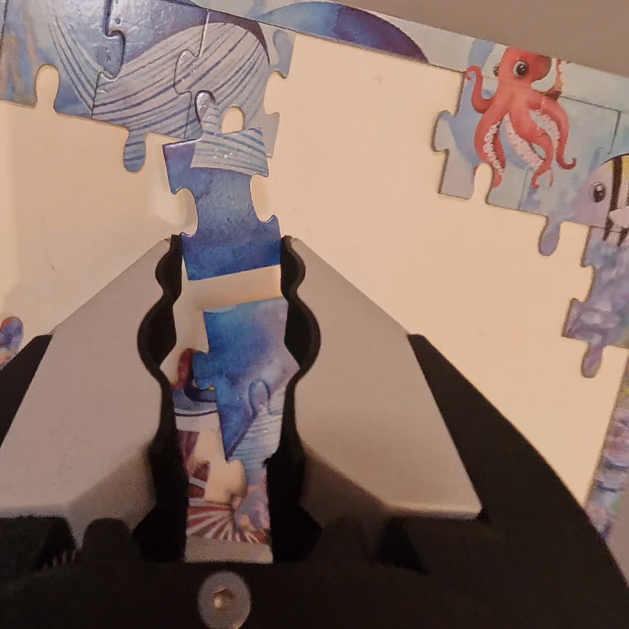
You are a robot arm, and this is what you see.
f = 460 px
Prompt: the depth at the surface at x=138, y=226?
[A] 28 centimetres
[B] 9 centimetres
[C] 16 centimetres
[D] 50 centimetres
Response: [C] 16 centimetres

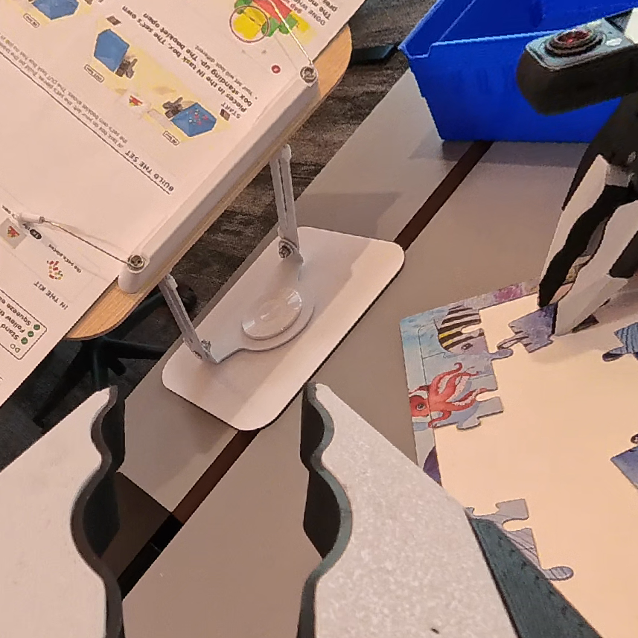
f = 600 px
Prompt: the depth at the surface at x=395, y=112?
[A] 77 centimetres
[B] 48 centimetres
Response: [A] 77 centimetres

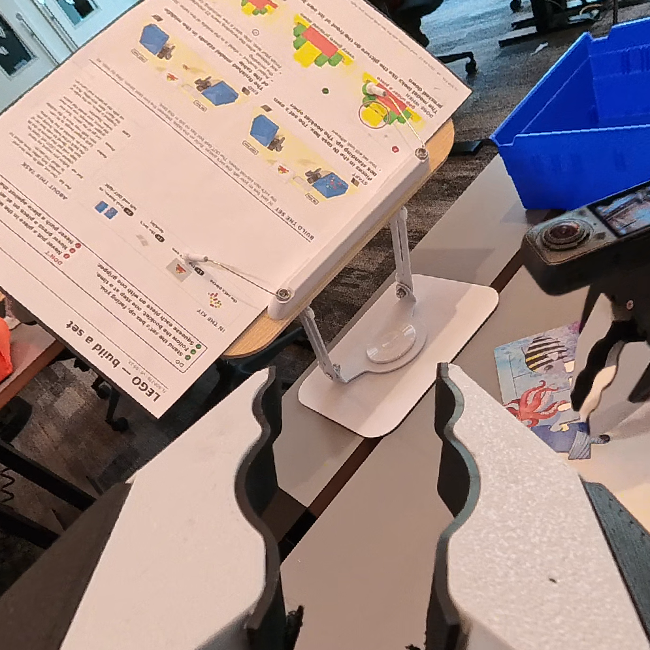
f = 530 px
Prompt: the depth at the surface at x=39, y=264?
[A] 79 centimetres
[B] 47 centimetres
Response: [B] 47 centimetres

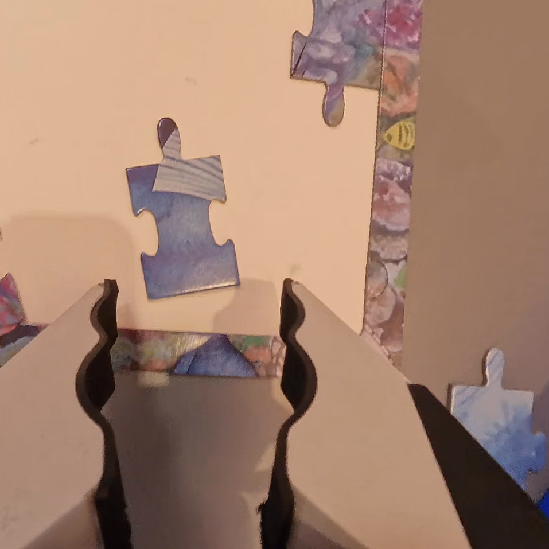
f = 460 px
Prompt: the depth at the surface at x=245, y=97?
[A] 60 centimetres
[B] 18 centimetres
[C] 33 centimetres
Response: [B] 18 centimetres

